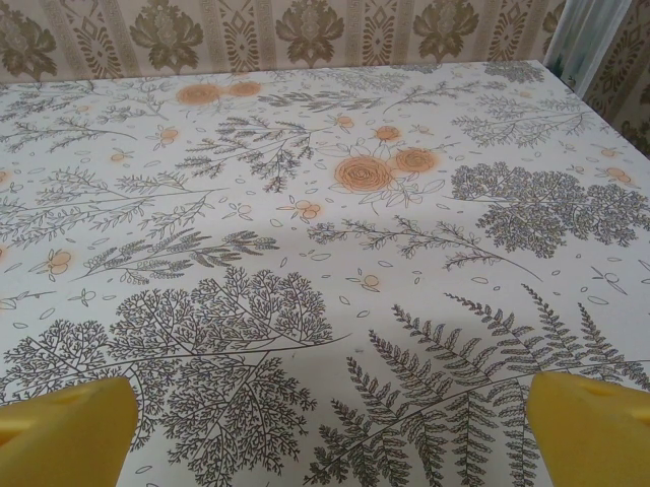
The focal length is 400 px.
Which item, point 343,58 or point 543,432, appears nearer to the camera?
point 543,432

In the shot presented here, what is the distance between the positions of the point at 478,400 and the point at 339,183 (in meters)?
0.158

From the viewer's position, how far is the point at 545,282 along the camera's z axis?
213 mm

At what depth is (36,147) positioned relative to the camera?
0.298m

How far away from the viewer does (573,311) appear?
0.201m

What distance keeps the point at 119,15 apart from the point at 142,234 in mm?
267

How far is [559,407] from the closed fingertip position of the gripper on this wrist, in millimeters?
49

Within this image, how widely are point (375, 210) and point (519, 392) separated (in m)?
0.129

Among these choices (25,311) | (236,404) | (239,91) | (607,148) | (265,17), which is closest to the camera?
(236,404)

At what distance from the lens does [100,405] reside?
8.0 centimetres

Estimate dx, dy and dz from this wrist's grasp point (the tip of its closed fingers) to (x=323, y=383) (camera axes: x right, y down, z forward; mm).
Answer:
(-3, 26, 82)

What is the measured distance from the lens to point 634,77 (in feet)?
1.235

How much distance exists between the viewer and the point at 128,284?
211mm

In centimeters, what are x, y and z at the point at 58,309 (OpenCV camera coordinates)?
(-13.7, 3.4, 20.0)

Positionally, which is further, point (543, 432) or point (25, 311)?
point (25, 311)

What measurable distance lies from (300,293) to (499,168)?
0.175 meters

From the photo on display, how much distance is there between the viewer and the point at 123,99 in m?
0.349

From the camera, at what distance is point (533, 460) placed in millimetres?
154

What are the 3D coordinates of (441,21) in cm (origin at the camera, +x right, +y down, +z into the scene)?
(11.8, -23.1, 40.9)

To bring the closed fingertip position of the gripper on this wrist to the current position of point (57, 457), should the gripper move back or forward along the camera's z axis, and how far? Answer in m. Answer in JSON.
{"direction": "back", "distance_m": 0.025}

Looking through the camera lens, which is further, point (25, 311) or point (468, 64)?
point (468, 64)

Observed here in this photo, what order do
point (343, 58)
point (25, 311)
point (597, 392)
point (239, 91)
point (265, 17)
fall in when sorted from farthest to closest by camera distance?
point (343, 58), point (265, 17), point (239, 91), point (25, 311), point (597, 392)

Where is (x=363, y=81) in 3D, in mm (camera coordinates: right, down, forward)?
(33, -152, 372)

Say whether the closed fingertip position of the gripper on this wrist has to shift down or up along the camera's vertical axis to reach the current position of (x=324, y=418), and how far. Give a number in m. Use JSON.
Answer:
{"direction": "down", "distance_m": 0.038}

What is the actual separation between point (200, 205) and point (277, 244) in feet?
0.203

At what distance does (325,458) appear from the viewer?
0.155 m

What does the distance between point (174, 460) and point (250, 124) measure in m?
0.247
